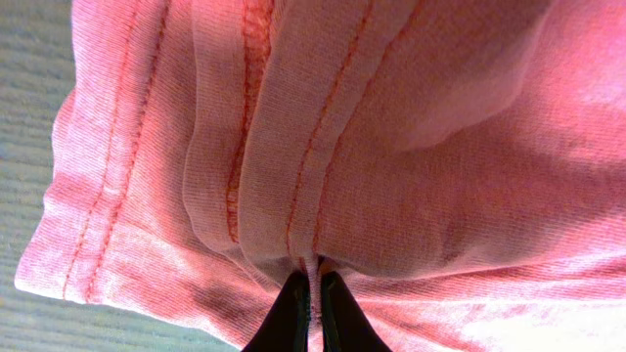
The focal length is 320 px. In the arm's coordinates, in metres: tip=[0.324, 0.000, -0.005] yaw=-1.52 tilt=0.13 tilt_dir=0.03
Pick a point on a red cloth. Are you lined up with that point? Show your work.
Red cloth: pixel (385, 136)
Spot straight below the gripper: (312, 286)
Gap right in the image ≈ 0.017 m
Gap up in the image ≈ 0.046 m
Image right, in the arm's axes = (cos(yaw), sin(yaw)) = (cos(-1.52), sin(-1.52)) = (0.051, -0.999)
Image up, in the arm's axes = (-sin(yaw), cos(yaw)) = (0.999, 0.051)
Move = gap right × image right + gap up × image up = 0.017 × (0.051, -0.999) + 0.046 × (0.999, 0.051) = (0.047, -0.015) m
Target = tip + move = (0.324, 0.000) + (0.047, -0.015) = (0.371, -0.015) m
Distance to move = √(0.047² + (-0.015)²) = 0.049 m
Lined up (within 0.02 m)? 0.049 ≥ 0.02, so no
